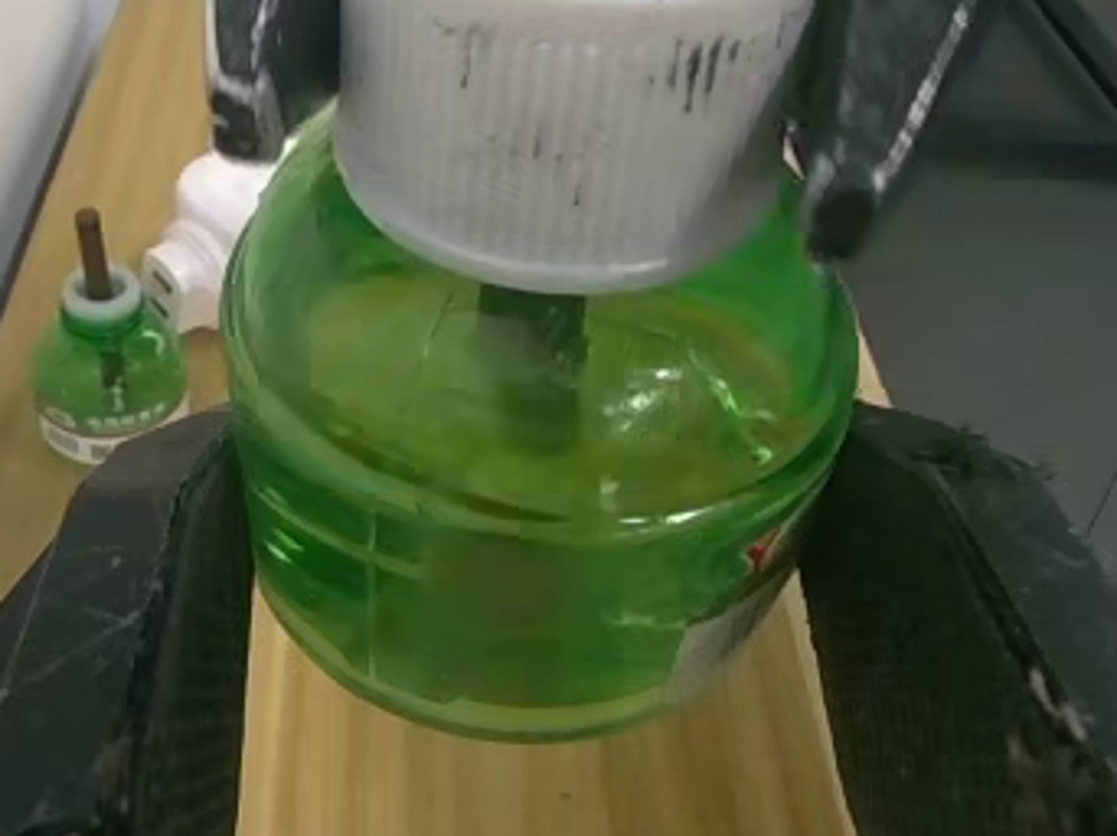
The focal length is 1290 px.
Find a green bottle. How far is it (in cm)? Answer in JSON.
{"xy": [527, 501], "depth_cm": 7.4}
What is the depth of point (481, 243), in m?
0.07
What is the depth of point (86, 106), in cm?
51.0
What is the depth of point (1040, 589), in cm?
6.6
